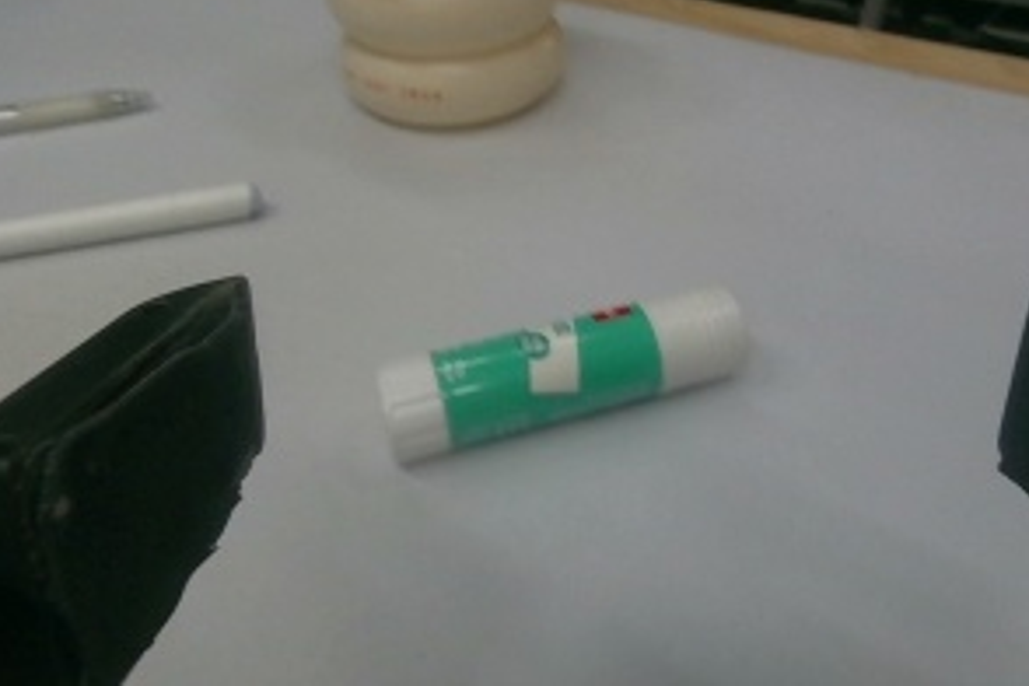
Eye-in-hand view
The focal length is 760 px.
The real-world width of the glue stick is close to 2.3 cm.
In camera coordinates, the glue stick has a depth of 18.4 cm.
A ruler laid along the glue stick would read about 9.3 cm.
